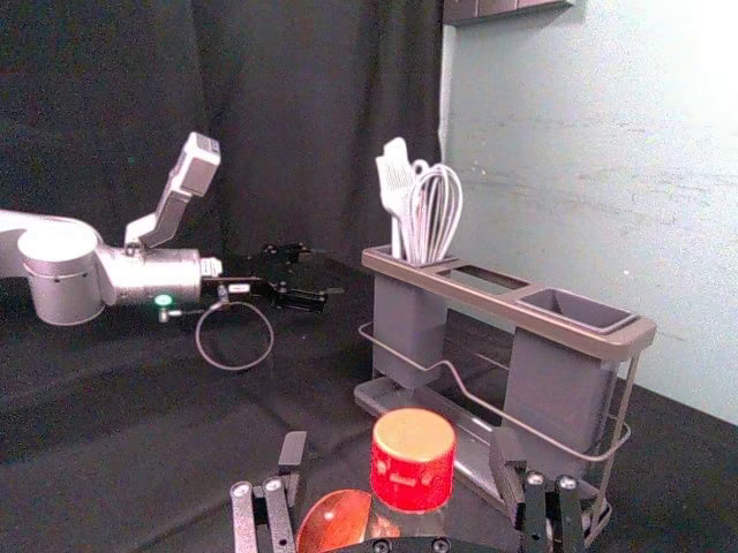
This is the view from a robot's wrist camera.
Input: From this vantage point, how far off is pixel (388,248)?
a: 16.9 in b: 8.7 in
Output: a
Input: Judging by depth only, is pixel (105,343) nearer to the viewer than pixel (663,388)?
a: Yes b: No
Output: a
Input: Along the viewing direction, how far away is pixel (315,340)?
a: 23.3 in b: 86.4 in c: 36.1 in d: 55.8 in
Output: a
